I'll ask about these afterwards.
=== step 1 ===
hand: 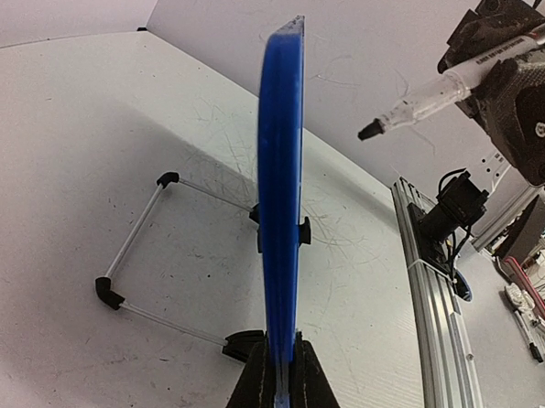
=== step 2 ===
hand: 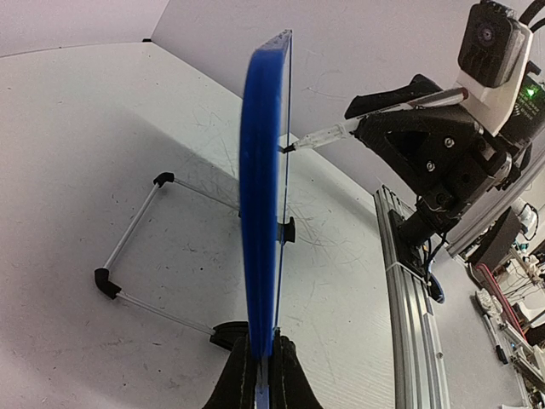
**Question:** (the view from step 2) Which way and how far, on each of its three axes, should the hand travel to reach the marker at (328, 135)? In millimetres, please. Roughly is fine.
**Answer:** right: 34 millimetres, up: 52 millimetres, forward: 92 millimetres

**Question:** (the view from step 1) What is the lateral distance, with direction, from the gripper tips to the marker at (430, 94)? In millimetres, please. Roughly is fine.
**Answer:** right: 39 millimetres

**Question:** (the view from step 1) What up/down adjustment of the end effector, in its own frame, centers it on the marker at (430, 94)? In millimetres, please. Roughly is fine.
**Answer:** up: 79 millimetres

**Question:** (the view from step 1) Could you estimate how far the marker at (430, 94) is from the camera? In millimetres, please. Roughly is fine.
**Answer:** 76 millimetres

